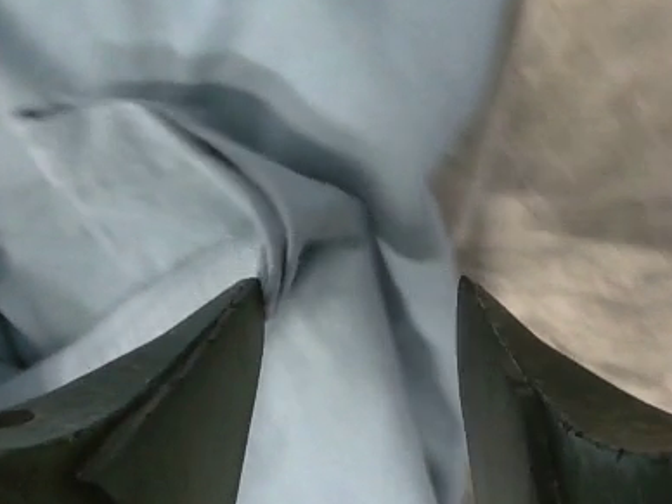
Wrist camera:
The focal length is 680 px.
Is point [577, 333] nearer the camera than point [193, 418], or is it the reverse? point [193, 418]
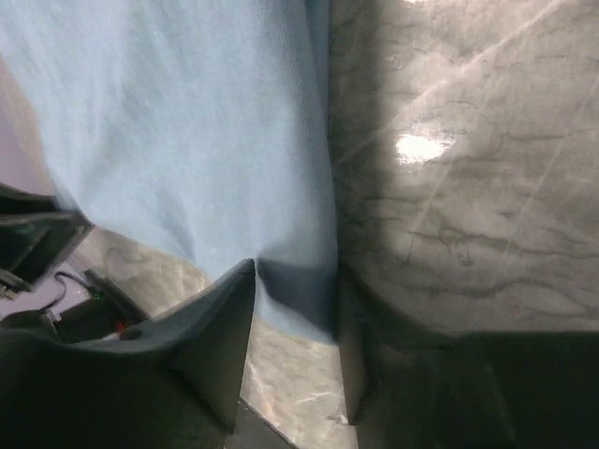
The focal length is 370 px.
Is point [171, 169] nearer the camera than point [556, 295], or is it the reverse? point [556, 295]
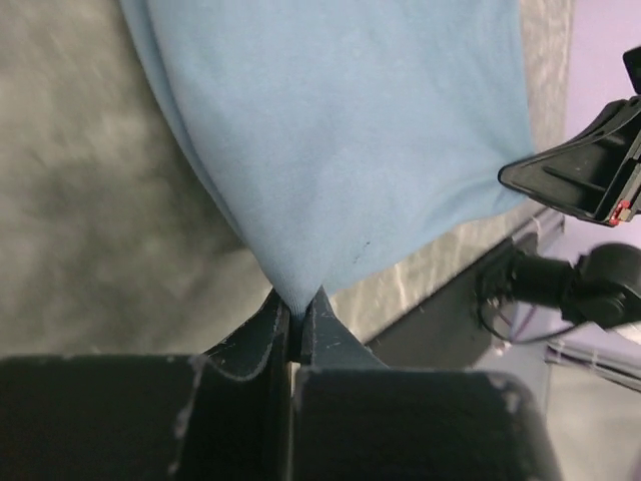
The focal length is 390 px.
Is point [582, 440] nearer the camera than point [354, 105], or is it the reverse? point [354, 105]
